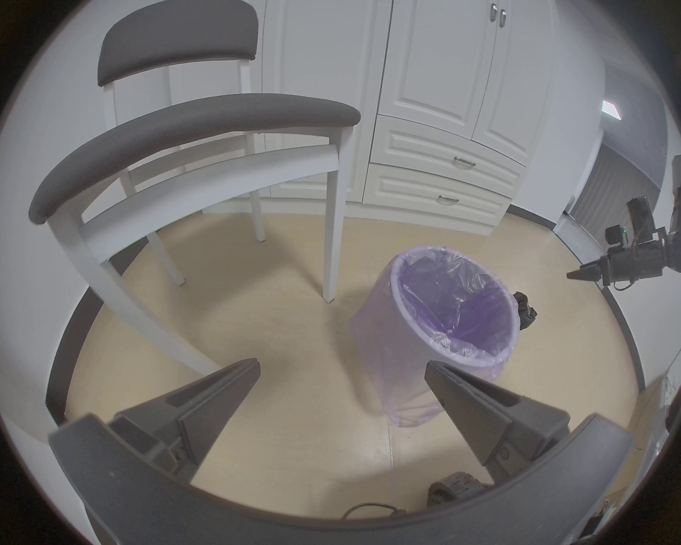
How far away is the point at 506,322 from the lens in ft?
0.748

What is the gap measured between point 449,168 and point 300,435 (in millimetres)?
984

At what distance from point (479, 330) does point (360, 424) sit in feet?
0.958

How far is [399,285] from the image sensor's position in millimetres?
255

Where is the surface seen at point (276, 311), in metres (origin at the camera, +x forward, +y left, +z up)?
(0.471, 0.168, -0.102)

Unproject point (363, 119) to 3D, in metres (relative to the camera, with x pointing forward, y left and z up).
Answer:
(0.527, -0.085, 0.541)

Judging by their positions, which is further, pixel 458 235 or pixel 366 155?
pixel 458 235

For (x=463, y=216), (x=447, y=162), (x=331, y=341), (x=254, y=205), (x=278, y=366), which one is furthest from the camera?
(x=463, y=216)

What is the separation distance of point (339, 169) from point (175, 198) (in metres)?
0.218

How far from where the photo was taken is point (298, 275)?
0.564 meters

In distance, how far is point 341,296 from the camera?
528 mm

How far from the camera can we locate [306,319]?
1.527 ft

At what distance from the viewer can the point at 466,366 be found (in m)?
0.176

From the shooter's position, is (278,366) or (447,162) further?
(447,162)

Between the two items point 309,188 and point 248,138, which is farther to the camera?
point 309,188

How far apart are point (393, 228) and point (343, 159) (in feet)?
2.014

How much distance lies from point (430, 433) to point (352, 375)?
21.9cm

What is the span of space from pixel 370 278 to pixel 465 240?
2.083ft

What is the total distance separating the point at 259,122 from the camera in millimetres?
122

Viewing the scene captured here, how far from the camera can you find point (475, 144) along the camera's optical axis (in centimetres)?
54.1

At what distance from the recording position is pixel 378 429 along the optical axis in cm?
29.9

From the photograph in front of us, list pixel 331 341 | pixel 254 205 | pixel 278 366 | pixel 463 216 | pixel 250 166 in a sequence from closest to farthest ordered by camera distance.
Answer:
pixel 250 166
pixel 278 366
pixel 331 341
pixel 254 205
pixel 463 216

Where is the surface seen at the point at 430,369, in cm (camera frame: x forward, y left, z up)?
(8.6, -4.9, -5.2)
